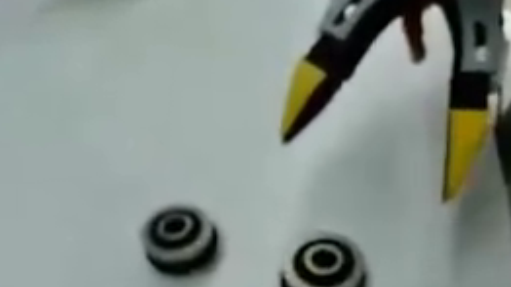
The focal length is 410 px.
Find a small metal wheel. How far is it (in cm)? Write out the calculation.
Pixel: (324, 272)
Edges: (281, 275), (365, 275)
Apparent size = 365 - 281 = 84 px
Real size ≈ 4.2 cm
Depth = focal length × real size / apparent size = 410 × 4.2 / 84 = 20.5 cm
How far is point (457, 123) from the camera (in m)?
0.207
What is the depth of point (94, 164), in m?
0.299
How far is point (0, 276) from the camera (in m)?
0.211
